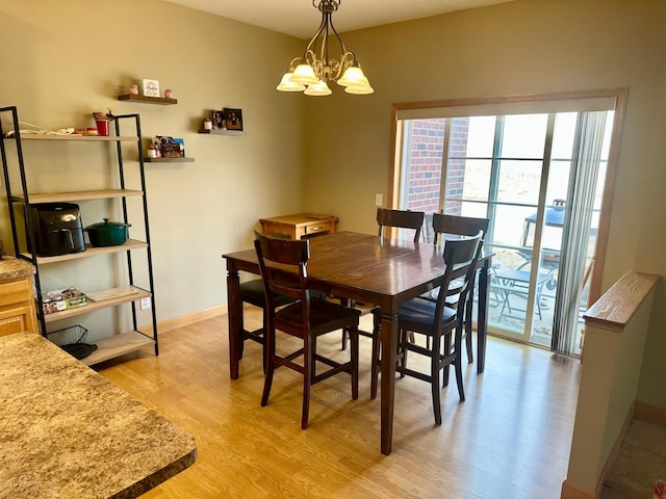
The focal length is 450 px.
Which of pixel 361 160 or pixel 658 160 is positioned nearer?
pixel 658 160

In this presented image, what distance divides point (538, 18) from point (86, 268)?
3772 millimetres

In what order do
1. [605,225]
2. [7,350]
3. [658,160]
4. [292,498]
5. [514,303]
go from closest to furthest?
[7,350]
[292,498]
[658,160]
[605,225]
[514,303]

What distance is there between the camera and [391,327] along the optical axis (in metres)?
2.21

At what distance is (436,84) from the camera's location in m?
3.84

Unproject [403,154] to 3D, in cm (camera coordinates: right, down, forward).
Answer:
(66, -90, 422)

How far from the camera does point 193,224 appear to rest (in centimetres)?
393

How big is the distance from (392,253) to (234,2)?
7.56 ft

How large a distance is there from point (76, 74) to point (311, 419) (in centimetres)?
277

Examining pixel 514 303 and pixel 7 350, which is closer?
pixel 7 350

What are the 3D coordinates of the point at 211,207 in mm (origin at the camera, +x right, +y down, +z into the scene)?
(-1100, -382, 4059)

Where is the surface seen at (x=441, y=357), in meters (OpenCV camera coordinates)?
(0.65, 0.64, 2.67)

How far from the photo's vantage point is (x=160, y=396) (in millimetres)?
2852

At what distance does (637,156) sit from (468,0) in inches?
65.2

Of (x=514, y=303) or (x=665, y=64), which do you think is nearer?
(x=665, y=64)

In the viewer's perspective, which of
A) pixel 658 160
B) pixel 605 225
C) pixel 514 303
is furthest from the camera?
pixel 514 303

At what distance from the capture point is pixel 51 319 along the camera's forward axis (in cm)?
278

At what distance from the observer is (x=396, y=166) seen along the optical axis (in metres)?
4.21

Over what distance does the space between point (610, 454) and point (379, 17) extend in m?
3.55

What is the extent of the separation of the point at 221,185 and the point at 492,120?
2.43 metres

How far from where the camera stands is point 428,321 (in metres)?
2.54

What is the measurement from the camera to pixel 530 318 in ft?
12.1

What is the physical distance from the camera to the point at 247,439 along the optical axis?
2.44 metres
